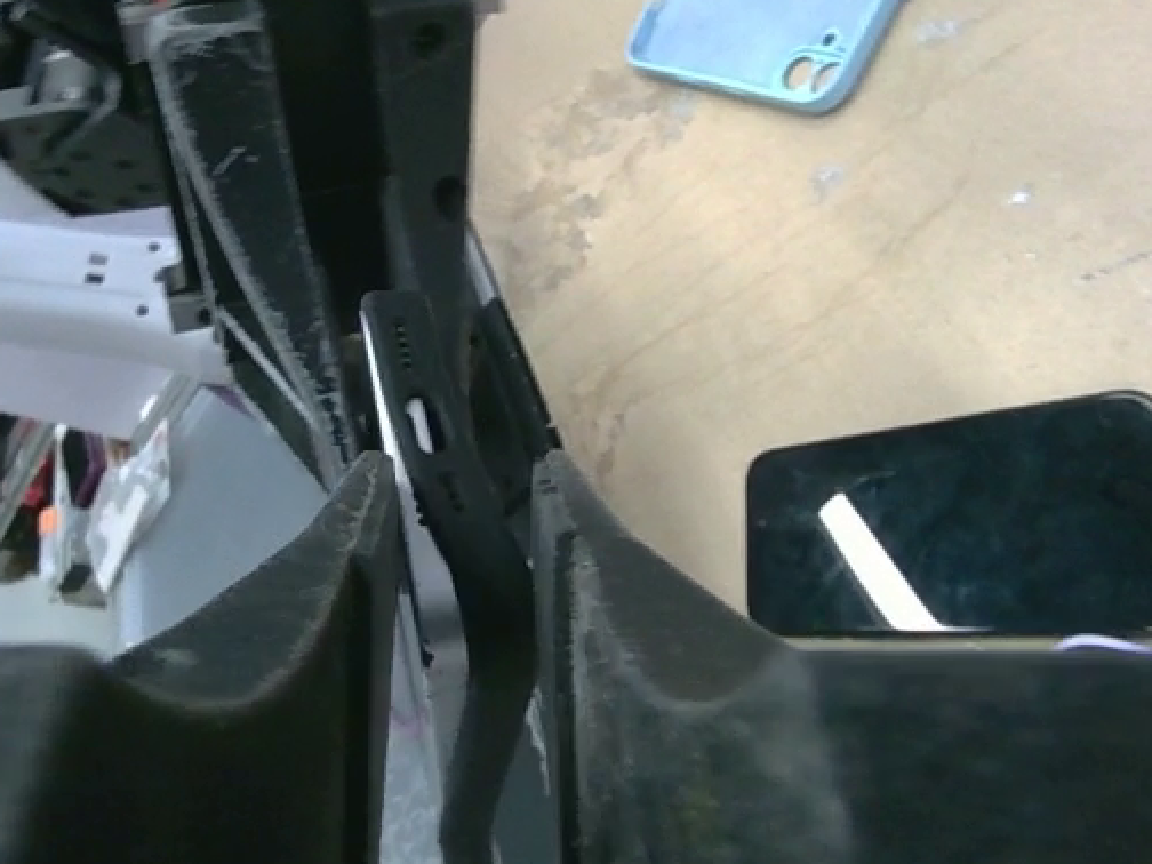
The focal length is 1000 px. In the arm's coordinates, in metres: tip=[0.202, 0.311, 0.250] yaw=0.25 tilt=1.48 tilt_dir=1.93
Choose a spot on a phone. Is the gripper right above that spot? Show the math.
Phone: pixel (988, 522)
Spot straight below the gripper: (467, 467)
Gap right in the image ≈ -0.028 m, ignoring height (the point only appears right of the landing spot because of the viewpoint)
Gap up in the image ≈ 0.053 m, ignoring height (the point only appears below the landing spot because of the viewpoint)
Image right, in the arm's axes = (cos(yaw), sin(yaw)) = (cos(0.25), sin(0.25)) = (0.969, 0.247)
Image up, in the arm's axes = (-sin(yaw), cos(yaw)) = (-0.247, 0.969)
Move = gap right × image right + gap up × image up = -0.028 × (0.969, 0.247) + 0.053 × (-0.247, 0.969) = (-0.040, 0.044) m
New position = tip + move = (0.202, 0.311) + (-0.040, 0.044) = (0.162, 0.355) m
Length of the move = √((-0.040)² + 0.044²) = 0.059 m
Lined up (within 0.02 m)? 0.059 ≥ 0.02, so no
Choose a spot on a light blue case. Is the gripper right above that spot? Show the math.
Light blue case: pixel (771, 5)
Spot straight below the gripper: (467, 467)
Gap right in the image ≈ -0.055 m, ignoring height (the point only appears right of the landing spot because of the viewpoint)
Gap up in the image ≈ 0.312 m
Image right, in the arm's axes = (cos(yaw), sin(yaw)) = (cos(0.25), sin(0.25)) = (0.969, 0.247)
Image up, in the arm's axes = (-sin(yaw), cos(yaw)) = (-0.247, 0.969)
Move = gap right × image right + gap up × image up = -0.055 × (0.969, 0.247) + 0.312 × (-0.247, 0.969) = (-0.130, 0.289) m
New position = tip + move = (0.202, 0.311) + (-0.130, 0.289) = (0.072, 0.600) m
Length of the move = √((-0.130)² + 0.289²) = 0.317 m
Lined up (within 0.02 m)? 0.317 ≥ 0.02, so no
